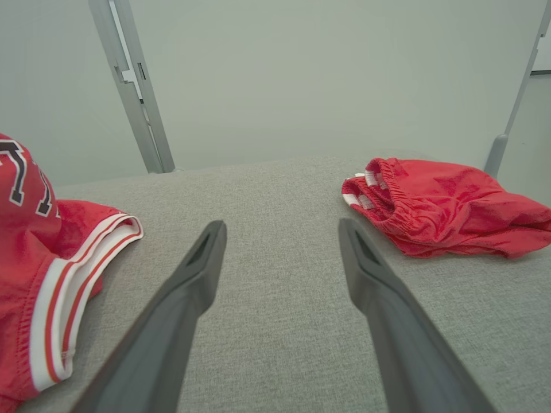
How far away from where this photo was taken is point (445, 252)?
0.252 m

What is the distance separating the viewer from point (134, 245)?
28.2 centimetres

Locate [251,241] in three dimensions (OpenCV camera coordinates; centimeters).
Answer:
(-2.4, 3.5, 28.1)

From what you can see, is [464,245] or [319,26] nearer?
[464,245]

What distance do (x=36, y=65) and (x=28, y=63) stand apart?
0.015 m

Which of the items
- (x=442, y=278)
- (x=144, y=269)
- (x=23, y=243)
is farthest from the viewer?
(x=144, y=269)

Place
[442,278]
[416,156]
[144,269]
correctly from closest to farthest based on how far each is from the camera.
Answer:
1. [442,278]
2. [144,269]
3. [416,156]

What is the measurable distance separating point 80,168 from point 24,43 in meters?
0.298

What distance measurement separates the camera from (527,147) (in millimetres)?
1774

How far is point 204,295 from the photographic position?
84 mm

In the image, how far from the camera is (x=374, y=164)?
1.002 ft

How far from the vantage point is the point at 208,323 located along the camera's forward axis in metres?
0.209

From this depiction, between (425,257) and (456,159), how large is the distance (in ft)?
2.492

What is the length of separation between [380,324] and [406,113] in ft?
2.661

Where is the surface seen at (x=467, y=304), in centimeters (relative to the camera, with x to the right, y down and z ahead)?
(14.5, 7.5, 21.4)

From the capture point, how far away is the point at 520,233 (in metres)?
0.241

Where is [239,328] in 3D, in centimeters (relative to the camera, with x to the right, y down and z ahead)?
(-2.7, 8.9, 20.5)

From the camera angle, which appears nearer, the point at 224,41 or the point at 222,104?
the point at 224,41

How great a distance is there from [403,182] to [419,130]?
1.871 feet

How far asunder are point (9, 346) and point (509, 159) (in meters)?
2.186

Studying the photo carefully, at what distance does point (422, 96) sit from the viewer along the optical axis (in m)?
0.740

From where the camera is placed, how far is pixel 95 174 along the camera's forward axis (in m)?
0.745
